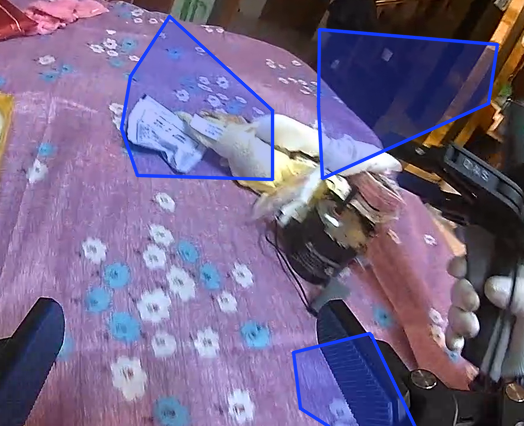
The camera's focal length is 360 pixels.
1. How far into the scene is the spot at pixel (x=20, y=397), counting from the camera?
0.064 m
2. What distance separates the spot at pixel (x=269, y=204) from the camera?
0.330 m
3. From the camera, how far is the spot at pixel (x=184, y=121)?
0.354 m
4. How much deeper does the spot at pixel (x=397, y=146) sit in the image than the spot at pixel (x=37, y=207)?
0.054 m
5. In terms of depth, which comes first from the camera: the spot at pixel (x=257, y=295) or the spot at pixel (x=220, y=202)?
The spot at pixel (x=257, y=295)
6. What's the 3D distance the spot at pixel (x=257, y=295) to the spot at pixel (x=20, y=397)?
0.222 m
